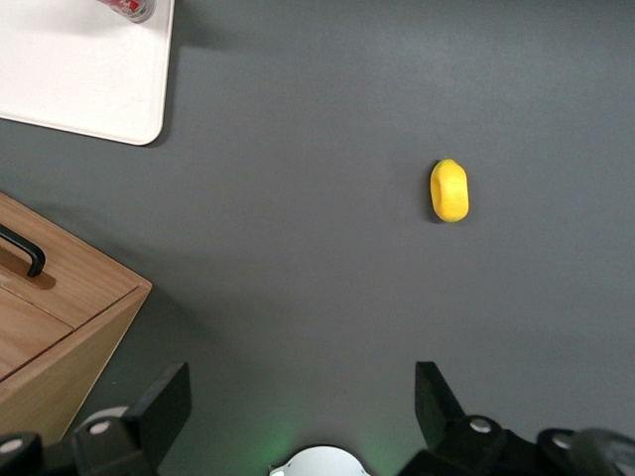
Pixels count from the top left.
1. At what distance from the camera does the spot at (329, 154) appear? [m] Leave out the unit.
0.530
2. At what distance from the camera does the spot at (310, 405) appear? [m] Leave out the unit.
0.624
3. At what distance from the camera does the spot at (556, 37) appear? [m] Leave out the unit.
0.500
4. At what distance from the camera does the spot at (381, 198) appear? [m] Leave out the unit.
0.546
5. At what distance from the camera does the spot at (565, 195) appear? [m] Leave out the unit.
0.549
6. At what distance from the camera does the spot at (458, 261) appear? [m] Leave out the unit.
0.570
